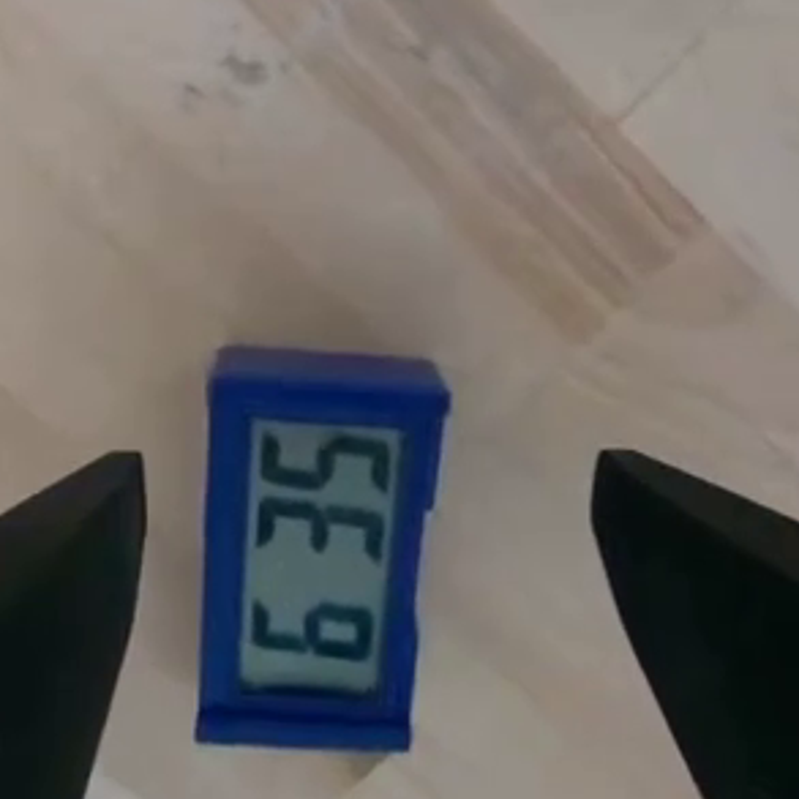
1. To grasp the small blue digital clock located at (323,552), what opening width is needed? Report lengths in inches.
Probably around 1.3 inches.
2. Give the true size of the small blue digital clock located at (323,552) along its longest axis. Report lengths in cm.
Maybe 6.4 centimeters.
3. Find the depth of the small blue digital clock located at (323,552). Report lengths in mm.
The camera is 133 millimeters from the small blue digital clock located at (323,552).
